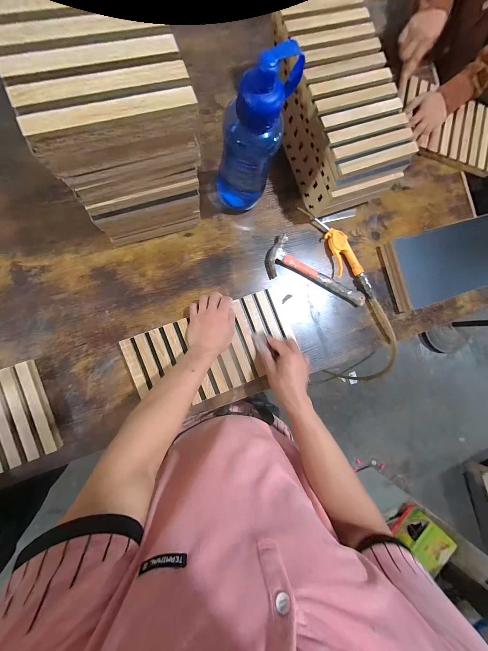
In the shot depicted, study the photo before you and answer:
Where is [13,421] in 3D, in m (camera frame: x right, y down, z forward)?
(-0.438, 0.183, 0.431)

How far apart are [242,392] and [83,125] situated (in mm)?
499

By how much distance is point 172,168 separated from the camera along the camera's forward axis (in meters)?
0.345

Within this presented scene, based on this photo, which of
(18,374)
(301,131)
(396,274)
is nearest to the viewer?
(18,374)

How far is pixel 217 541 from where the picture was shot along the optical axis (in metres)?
0.208

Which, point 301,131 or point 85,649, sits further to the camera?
point 301,131

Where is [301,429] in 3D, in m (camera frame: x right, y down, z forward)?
(0.105, 0.188, 0.408)

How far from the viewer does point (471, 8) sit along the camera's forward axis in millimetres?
571

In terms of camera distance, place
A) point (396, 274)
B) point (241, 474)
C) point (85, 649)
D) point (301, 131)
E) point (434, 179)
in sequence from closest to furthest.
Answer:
point (85, 649), point (241, 474), point (301, 131), point (396, 274), point (434, 179)

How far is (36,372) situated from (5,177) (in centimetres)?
41.2

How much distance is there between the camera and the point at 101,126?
249 millimetres

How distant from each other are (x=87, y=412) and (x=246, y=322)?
0.384 m

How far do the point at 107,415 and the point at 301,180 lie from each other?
69.8cm

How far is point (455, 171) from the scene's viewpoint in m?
0.629

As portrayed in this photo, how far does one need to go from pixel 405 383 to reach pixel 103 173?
2.007 meters

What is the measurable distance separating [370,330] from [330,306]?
131 millimetres

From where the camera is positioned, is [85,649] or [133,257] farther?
[133,257]

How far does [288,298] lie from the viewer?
55.6 centimetres

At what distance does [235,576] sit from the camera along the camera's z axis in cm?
18.3

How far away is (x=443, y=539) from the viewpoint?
3.480ft

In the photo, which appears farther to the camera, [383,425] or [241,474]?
[383,425]

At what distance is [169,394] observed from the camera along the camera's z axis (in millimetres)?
344

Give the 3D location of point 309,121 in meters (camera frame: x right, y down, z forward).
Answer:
(0.133, -0.409, 0.455)
